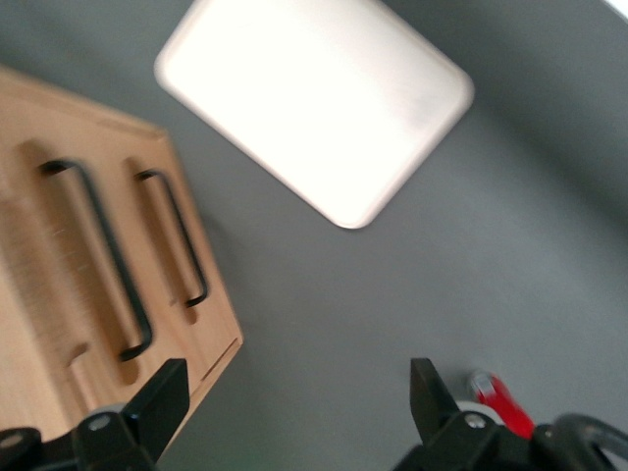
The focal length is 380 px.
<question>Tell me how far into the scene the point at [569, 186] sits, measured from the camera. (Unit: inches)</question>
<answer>20.6 in</answer>
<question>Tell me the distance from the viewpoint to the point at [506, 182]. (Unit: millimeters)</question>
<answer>530 mm</answer>
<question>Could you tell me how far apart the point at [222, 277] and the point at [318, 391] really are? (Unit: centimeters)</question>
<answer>23.2 cm</answer>
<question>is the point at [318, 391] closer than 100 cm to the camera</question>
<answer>Yes</answer>
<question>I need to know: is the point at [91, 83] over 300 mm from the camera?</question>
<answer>Yes</answer>
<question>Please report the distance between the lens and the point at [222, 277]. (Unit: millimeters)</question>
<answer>579 mm</answer>
